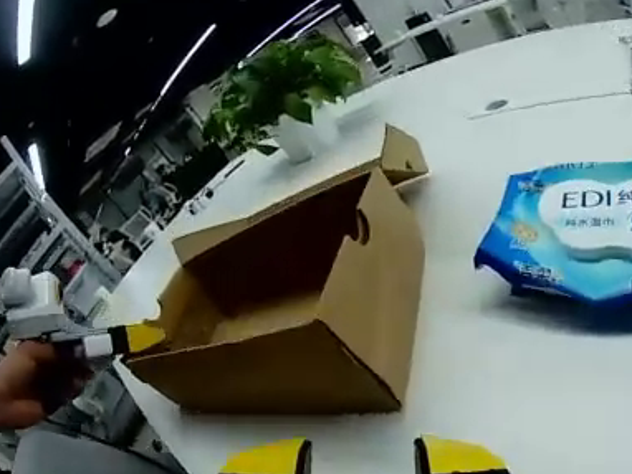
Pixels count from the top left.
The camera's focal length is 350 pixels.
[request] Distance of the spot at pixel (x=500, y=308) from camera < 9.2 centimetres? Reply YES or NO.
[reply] NO
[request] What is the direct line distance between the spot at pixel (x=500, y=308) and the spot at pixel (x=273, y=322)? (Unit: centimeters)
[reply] Just about 22.8 centimetres.
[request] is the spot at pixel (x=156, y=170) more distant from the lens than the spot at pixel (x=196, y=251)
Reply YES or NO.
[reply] YES
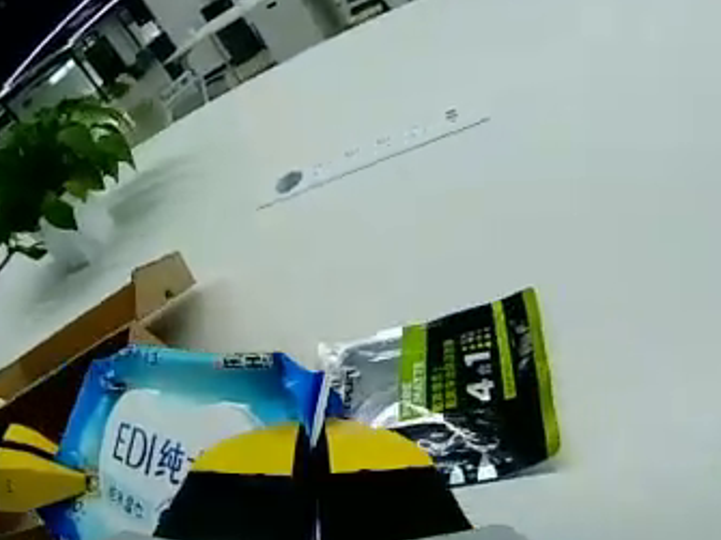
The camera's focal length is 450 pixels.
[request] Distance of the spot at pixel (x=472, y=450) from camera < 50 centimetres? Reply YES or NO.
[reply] YES
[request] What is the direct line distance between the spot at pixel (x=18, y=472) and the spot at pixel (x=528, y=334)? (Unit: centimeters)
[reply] Just about 28.2 centimetres.
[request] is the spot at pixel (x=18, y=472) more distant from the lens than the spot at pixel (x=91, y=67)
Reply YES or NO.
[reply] NO
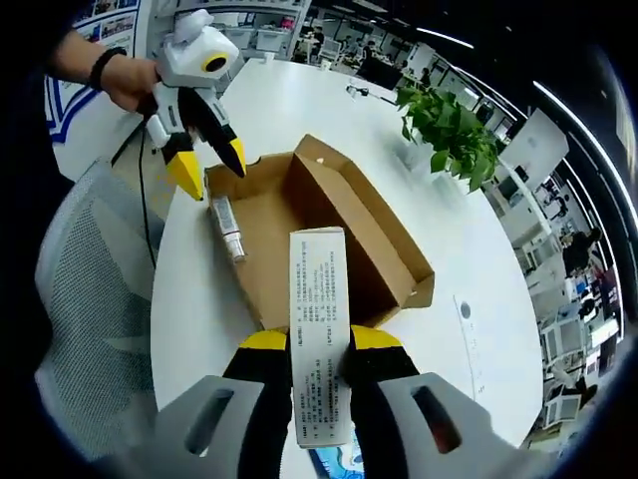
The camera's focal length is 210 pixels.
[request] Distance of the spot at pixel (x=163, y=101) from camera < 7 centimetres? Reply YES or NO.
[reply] NO
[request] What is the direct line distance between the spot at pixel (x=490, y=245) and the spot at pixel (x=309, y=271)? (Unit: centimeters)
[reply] Just about 77.1 centimetres.
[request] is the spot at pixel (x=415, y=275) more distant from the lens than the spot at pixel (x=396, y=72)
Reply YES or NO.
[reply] NO
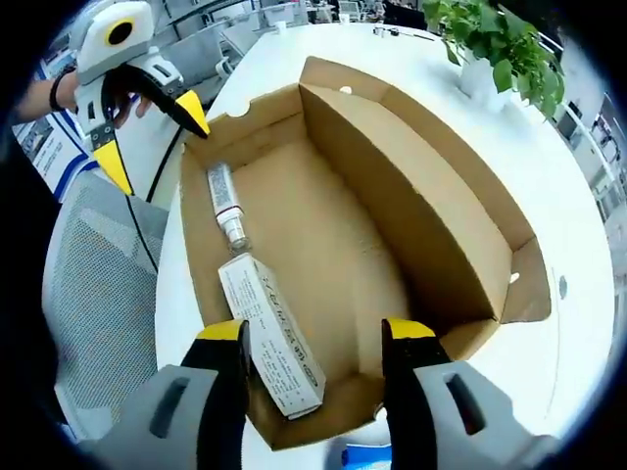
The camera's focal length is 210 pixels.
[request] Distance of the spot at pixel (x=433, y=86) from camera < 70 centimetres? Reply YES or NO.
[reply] YES
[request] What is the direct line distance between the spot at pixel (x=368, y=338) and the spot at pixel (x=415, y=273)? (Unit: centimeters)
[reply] Just about 7.1 centimetres.
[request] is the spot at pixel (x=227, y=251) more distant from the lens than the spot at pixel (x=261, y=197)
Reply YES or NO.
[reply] NO
